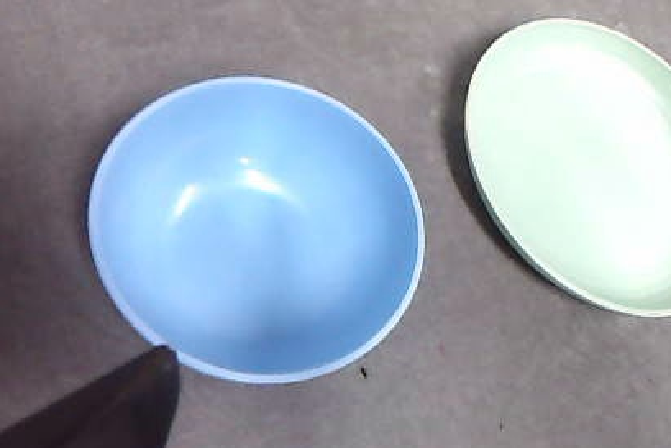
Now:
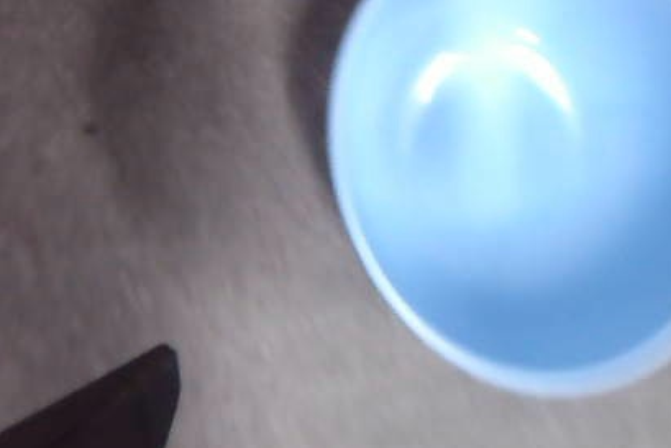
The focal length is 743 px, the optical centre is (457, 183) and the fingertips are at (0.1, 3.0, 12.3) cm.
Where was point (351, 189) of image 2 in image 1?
[121, 288]
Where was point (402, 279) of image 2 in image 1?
[183, 341]
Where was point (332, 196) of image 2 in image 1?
[109, 299]
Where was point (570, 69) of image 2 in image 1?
[292, 181]
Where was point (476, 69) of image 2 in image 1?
[217, 193]
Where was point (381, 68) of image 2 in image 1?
[136, 200]
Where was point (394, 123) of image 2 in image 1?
[156, 238]
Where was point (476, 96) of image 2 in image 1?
[219, 210]
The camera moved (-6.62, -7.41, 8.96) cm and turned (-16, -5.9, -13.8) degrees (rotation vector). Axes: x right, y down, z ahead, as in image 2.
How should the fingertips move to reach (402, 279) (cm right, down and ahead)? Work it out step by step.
Match in image 1: (183, 341)
Lens distortion: small
Without the rotation = (183, 341) rotated by (16, 5.9, 13.8) degrees = (265, 73)
Shift in y = 73 - 279 = -206 px
Pixels from centre = 73 - 183 = -110 px
Depth = (focal length * move down - pixels from centre * move ahead) / shift = (743 * (-7.41) - (-110) * 8.96) / (-206) = (-5505.63 - (-985.6)) / (-206) = -4520.03 / (-206) = 21.9 cm
Right of the camera = (x - centre x) * depth / focal length = (402 - 457) * 21.9 / 743 = -1.6 cm
Down from the camera = (y - centre y) * depth / focal length = (279 - 183) * 21.9 / 743 = 2.8 cm
Offset = (right, down, depth) - fingertips = (-1.6, 2.8, 21.9) - (0.1, 3.0, 12.3) = (-1.7, -0.2, 9.6) cm
Between the fingers? no
